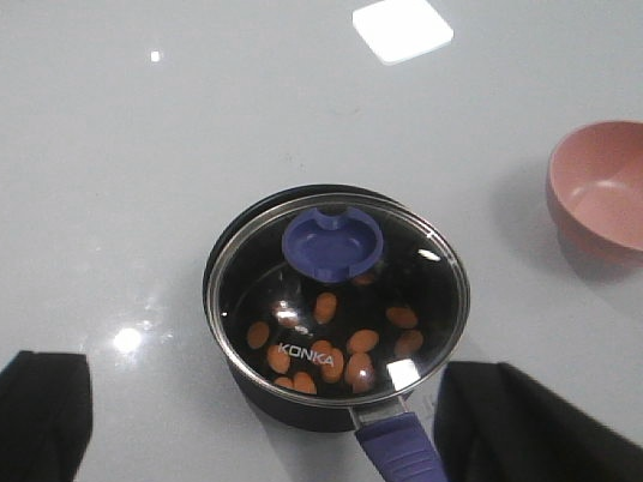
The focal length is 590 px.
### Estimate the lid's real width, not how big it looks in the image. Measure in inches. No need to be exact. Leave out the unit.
7

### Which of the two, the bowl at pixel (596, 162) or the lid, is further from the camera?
bowl

